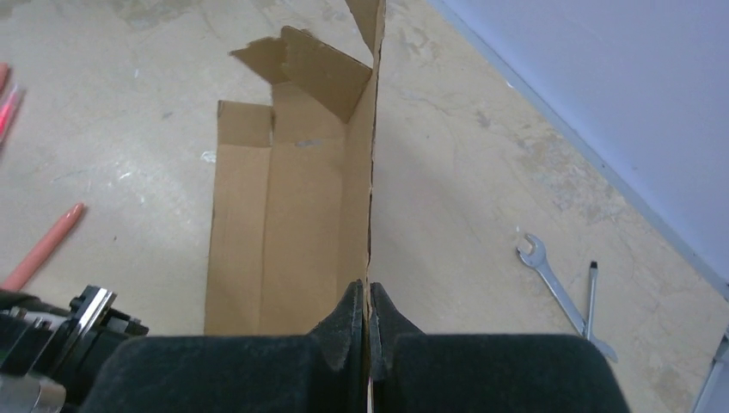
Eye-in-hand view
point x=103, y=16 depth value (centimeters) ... 37.2
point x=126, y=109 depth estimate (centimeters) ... 35.6
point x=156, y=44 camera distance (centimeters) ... 37.8
